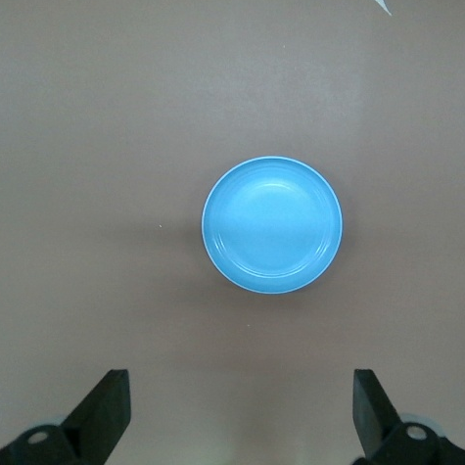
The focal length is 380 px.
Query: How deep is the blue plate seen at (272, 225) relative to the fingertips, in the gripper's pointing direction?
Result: 39 cm
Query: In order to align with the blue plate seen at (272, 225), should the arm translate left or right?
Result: right
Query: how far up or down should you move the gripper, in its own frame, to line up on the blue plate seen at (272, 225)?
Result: up by 4 cm
